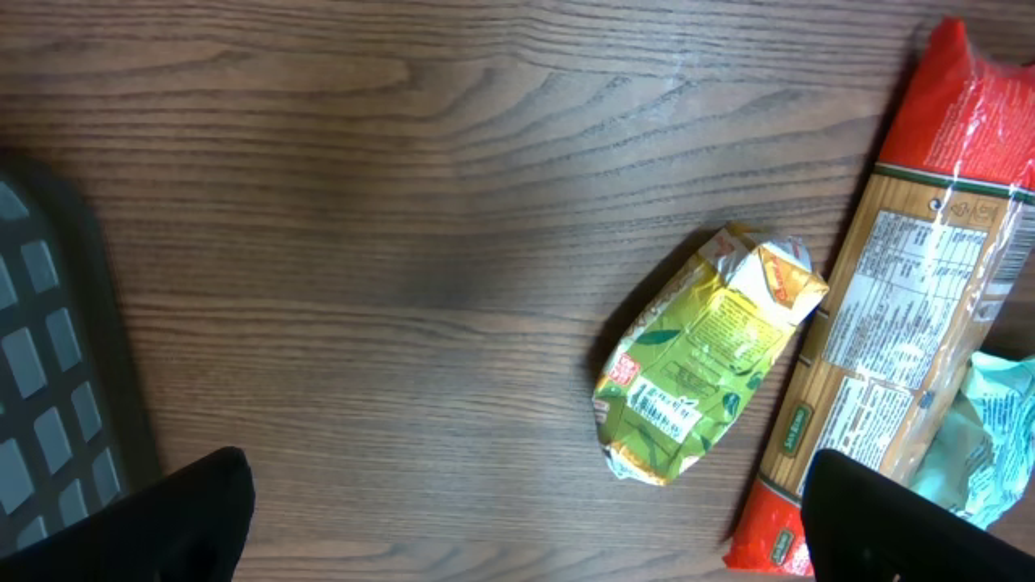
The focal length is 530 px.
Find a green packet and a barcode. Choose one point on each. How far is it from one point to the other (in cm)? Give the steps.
Green packet: pixel (702, 345), depth ~ 24.4 cm
Barcode: pixel (670, 413), depth ~ 26.2 cm
Offset in the image plane ~ 3.7 cm
Depth offset = 26.2 - 24.4 = 1.8 cm
Total distance = sqrt(offset in the image plane**2 + depth offset**2) = sqrt(3.7**2 + 1.8**2) = 4.1 cm
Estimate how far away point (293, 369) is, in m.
0.298
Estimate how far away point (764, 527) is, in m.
0.309
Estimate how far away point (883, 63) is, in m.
0.249
